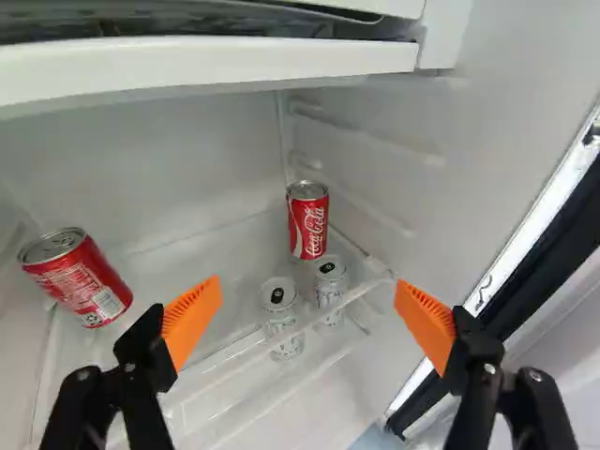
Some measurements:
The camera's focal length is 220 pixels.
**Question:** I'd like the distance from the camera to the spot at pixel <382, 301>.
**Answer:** Approx. 34.6 cm.

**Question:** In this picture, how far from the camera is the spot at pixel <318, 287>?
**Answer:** Approx. 34.0 cm.

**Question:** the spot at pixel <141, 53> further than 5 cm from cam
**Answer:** Yes.

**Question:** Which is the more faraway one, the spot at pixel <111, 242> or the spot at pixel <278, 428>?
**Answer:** The spot at pixel <278, 428>.

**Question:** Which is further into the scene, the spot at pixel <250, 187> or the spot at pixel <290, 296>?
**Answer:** The spot at pixel <250, 187>.

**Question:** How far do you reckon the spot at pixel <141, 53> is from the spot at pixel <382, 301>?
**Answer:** Approx. 36.1 cm.

